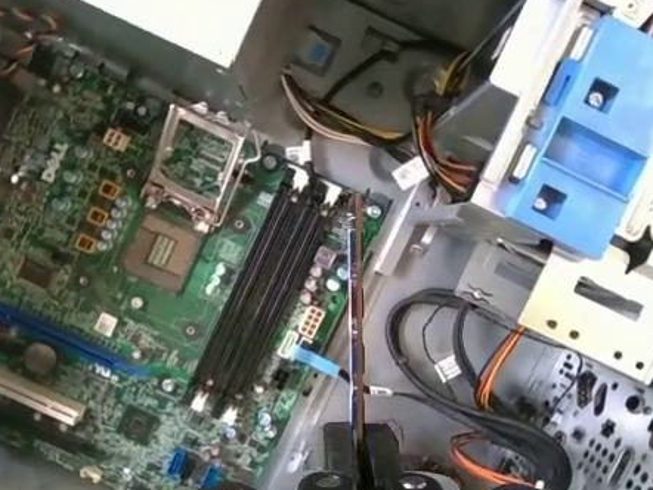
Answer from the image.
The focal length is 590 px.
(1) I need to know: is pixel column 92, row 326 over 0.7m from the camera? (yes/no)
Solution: no
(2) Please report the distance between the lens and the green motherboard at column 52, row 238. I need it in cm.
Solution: 36.6cm
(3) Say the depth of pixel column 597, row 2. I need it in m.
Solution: 0.222m
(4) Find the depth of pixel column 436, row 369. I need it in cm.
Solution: 37.7cm
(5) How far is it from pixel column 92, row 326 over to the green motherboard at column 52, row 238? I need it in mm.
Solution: 61mm
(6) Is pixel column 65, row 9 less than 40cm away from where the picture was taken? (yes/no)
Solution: yes
